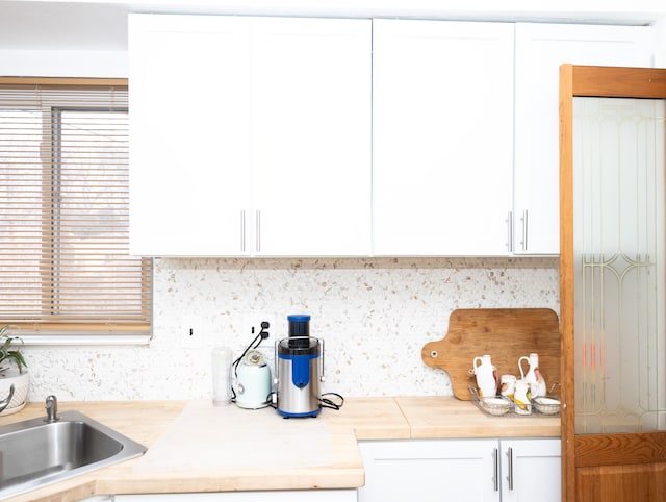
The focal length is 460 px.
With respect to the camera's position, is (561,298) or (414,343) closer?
(561,298)

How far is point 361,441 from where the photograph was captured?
5.39 ft

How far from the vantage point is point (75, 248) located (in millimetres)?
2012

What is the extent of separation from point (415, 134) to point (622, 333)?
104 cm

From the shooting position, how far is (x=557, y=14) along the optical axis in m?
1.70

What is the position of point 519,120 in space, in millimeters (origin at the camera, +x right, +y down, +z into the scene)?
(685, -479, 1704)

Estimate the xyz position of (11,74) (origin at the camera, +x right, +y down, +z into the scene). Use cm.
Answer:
(-139, -77, 202)

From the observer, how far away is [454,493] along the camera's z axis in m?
1.65

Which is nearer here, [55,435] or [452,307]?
[55,435]

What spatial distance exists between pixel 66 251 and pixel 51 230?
106 millimetres

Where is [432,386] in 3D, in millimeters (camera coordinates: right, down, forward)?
(434, 593, 2027)

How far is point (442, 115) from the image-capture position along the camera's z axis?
66.8 inches

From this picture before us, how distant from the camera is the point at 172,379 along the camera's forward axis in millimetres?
2006

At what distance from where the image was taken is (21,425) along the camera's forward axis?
1.68 m

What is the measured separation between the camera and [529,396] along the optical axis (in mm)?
1795

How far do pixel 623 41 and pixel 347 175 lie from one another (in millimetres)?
1154

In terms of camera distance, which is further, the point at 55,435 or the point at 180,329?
the point at 180,329

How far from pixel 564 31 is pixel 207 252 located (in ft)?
5.06

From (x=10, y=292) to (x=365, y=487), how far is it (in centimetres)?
169

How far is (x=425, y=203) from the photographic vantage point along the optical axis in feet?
5.56

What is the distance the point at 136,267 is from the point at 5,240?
1.90 feet
